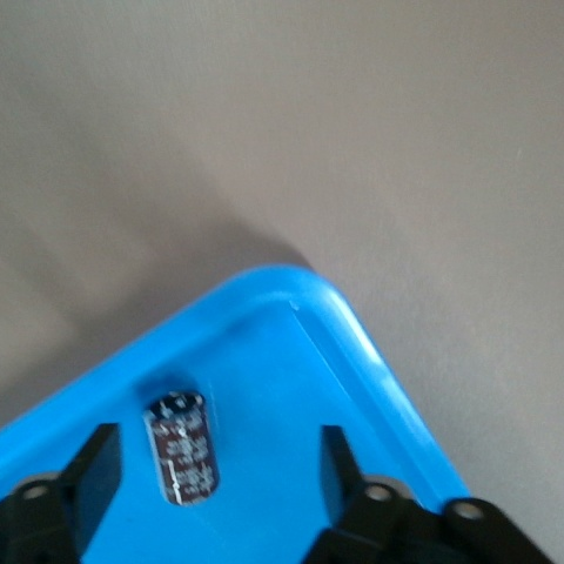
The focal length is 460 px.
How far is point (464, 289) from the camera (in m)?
0.221
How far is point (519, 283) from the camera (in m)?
0.221
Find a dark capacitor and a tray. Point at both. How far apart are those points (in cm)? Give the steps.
Dark capacitor: pixel (181, 450), depth ≈ 20.7 cm
Tray: pixel (362, 341), depth ≈ 19.5 cm
Difference in the image plane ≈ 9.4 cm
Depth difference = 20.7 − 19.5 = 1.2 cm
Total distance = √(difference in the image plane² + depth difference²) = √(9.4² + 1.2²) = 9.5 cm
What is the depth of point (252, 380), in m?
0.231
